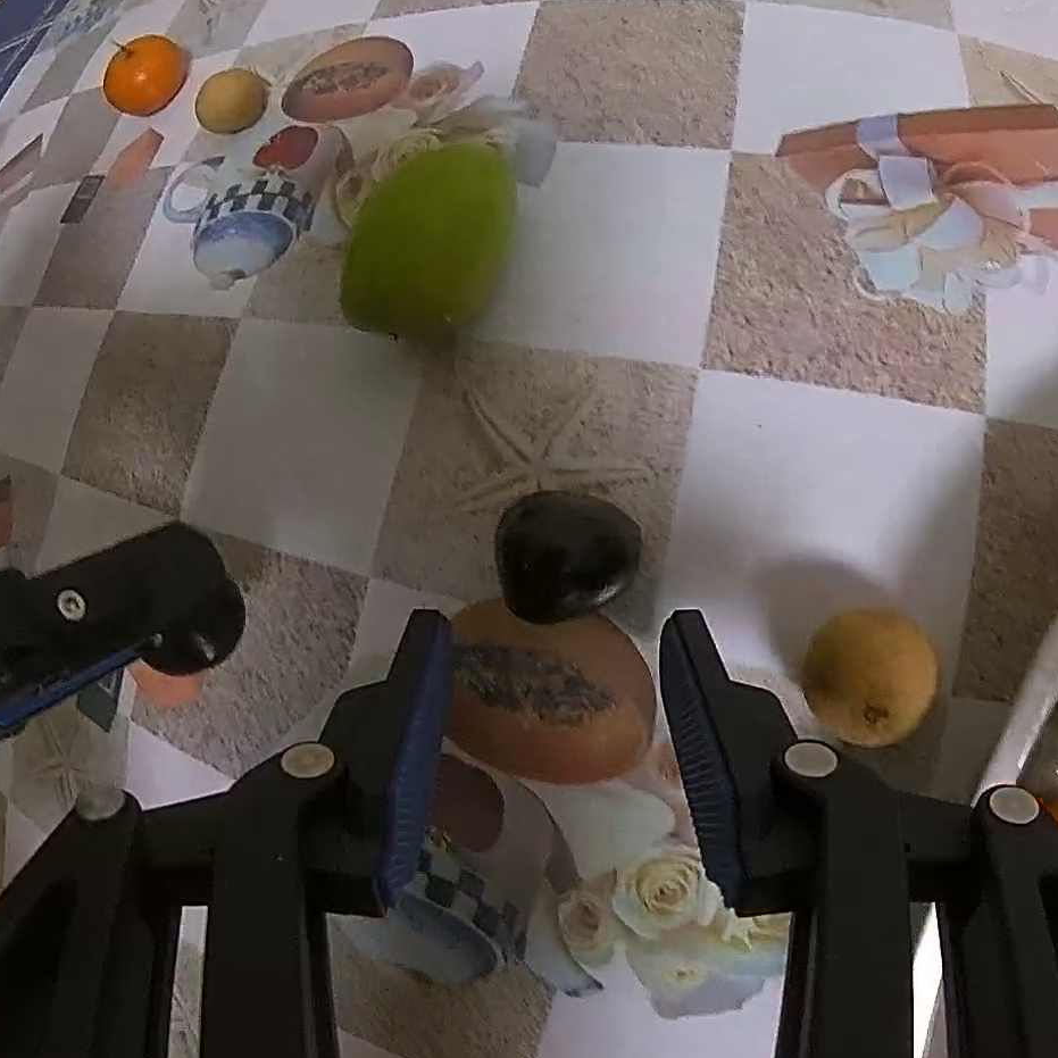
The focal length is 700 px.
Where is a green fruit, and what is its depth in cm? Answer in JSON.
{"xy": [428, 236], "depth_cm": 14.3}
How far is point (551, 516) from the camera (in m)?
0.131
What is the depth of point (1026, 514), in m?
0.125
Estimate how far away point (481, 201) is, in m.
0.148
